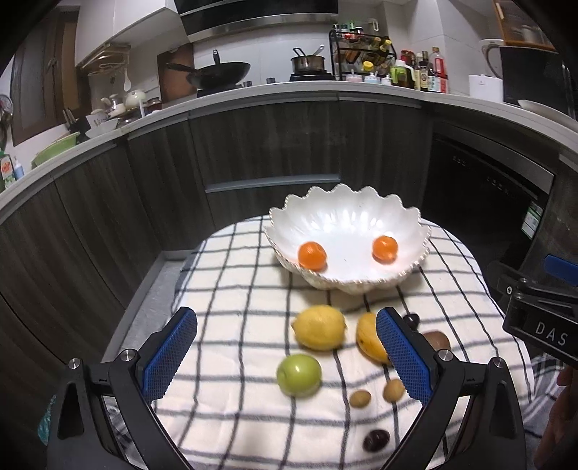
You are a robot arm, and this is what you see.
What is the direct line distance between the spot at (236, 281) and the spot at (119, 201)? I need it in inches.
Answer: 32.7 inches
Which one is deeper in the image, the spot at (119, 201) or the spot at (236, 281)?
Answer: the spot at (119, 201)
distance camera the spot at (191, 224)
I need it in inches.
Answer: 40.6 inches
